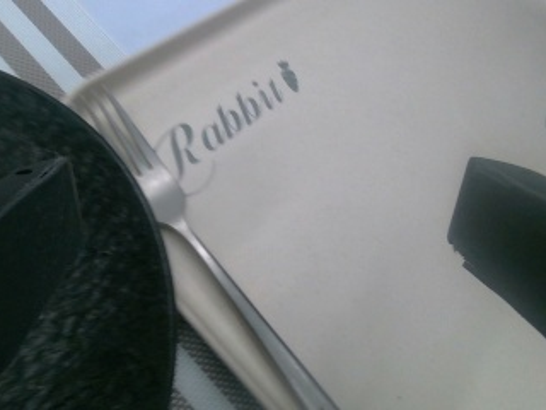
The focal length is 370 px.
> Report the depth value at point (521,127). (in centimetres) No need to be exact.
25 centimetres
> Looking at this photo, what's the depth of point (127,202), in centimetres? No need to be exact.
13 centimetres
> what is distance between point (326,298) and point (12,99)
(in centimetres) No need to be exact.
15 centimetres
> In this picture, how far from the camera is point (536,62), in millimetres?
279 millimetres
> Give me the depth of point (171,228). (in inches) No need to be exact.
6 inches
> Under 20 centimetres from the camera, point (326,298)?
yes
